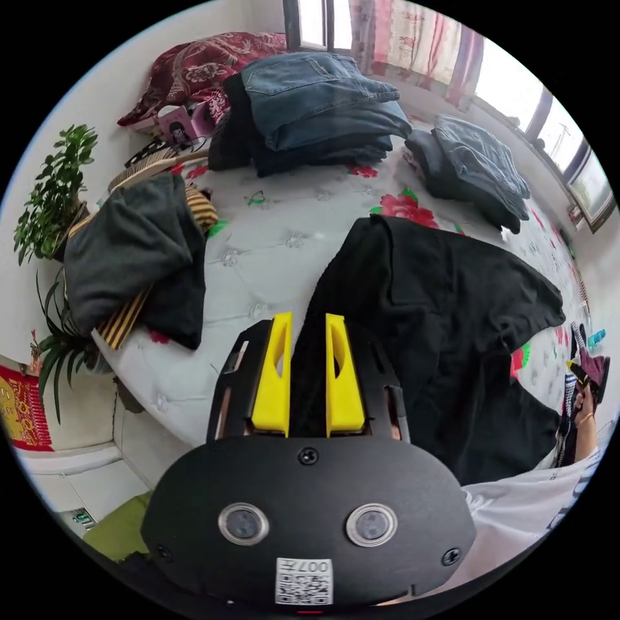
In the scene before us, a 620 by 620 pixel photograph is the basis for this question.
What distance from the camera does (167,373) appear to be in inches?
8.58

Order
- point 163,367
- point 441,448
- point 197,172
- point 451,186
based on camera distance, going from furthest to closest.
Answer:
point 197,172 → point 451,186 → point 163,367 → point 441,448

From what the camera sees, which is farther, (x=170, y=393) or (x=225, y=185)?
(x=225, y=185)

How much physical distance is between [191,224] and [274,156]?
0.689ft

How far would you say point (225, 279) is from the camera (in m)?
0.267

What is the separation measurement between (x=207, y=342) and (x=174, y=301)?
82 mm

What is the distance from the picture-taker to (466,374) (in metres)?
0.215

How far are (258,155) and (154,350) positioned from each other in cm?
40.9

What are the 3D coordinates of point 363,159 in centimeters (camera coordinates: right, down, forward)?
(12.9, -39.9, 35.9)

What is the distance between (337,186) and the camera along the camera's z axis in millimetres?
334

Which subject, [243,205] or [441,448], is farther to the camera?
[243,205]

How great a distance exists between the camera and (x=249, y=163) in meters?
0.347

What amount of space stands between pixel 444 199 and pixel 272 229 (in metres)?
0.445

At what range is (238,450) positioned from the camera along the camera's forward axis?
45mm

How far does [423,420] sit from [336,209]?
38.2 cm

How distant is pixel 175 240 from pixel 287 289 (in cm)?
18.3

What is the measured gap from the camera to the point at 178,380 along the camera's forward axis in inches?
8.54

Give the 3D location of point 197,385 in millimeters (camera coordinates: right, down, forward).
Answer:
(-167, 103, 217)

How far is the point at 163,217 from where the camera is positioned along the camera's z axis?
183 mm

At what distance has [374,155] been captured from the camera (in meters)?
0.354

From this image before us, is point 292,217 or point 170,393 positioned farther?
point 292,217

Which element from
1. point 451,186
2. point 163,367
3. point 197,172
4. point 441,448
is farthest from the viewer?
point 197,172

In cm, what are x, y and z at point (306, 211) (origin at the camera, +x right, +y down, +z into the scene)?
(-1.4, -19.1, 30.9)
